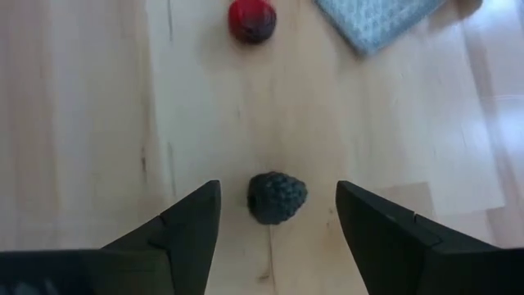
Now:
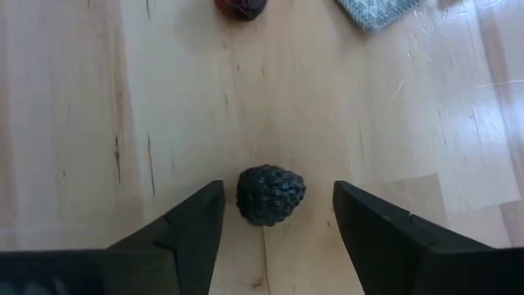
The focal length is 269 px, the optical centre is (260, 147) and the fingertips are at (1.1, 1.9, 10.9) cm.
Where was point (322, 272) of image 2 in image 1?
[323, 267]
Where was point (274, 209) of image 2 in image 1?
[280, 210]
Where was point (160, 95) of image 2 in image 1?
[181, 107]
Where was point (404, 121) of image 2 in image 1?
[397, 133]
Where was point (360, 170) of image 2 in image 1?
[357, 176]
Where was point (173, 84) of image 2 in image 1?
[192, 98]
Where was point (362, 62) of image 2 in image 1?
[359, 81]
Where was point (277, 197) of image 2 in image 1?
[282, 200]
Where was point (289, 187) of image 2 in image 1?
[293, 191]
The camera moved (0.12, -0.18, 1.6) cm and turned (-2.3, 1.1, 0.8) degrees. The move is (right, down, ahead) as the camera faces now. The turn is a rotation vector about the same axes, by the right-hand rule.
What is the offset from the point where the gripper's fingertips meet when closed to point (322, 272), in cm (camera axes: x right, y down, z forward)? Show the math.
In image 1: (323, 267)
Lens distortion: small
Without the rotation = (323, 267) rotated by (2.3, -1.1, -0.8) degrees = (318, 253)
Disparity in y = 253 - 272 = -19 px
Pixels from centre = 253 - 147 = 106 px
Depth = (focal length * move down - pixels from centre * move ahead) / disparity = (269 * (-0.18) - 106 * 1.6) / (-19) = (-48.42 - 169.6) / (-19) = -218.02 / (-19) = 11.5 cm
Right of the camera = (x - centre x) * depth / focal length = (322 - 260) * 11.5 / 269 = 2.7 cm
Down from the camera = (y - centre y) * depth / focal length = (272 - 147) * 11.5 / 269 = 5.3 cm
Offset = (right, down, depth) - fingertips = (2.7, 5.3, 11.5) - (1.1, 1.9, 10.9) = (1.6, 3.4, 0.6) cm
Would the fingertips close on that exact spot? no
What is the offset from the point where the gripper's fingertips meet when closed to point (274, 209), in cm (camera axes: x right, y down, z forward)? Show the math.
In image 1: (280, 210)
Lens distortion: small, but the point shifts too little to triangulate reliably
Depth by eye ≈ 9.9 cm
Right of the camera = (x - centre x) * depth / focal length = (274 - 260) * 9.9 / 269 = 0.5 cm
Down from the camera = (y - centre y) * depth / focal length = (209 - 147) * 9.9 / 269 = 2.3 cm
Offset = (right, down, depth) - fingertips = (0.5, 2.3, 9.9) - (1.1, 1.9, 10.9) = (-0.6, 0.4, -1.0) cm
Would the fingertips close on that exact spot? yes
